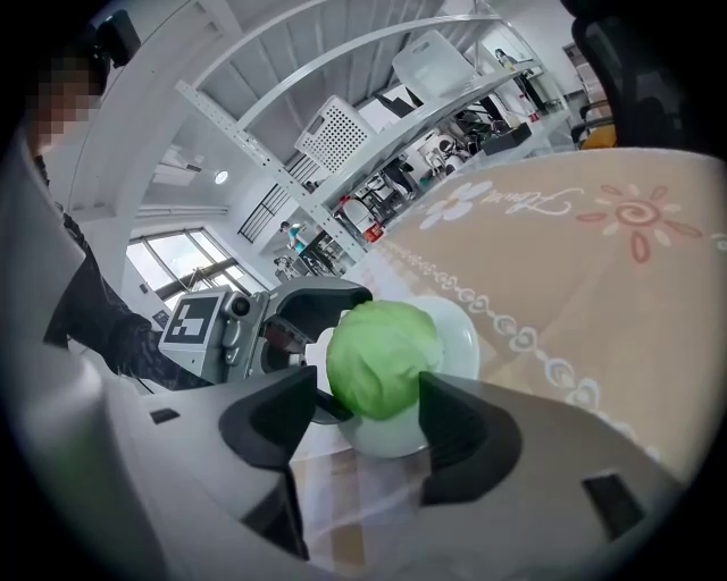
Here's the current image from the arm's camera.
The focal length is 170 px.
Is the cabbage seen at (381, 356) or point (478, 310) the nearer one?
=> The cabbage seen at (381, 356), I think.
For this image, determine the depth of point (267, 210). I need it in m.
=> Somewhere near 5.831m.
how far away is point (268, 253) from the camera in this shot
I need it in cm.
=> Roughly 636.2cm from the viewpoint.
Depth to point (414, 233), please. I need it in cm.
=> I'd estimate 37.5cm.
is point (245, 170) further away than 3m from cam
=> yes
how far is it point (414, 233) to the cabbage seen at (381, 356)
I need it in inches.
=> I get 13.2in.
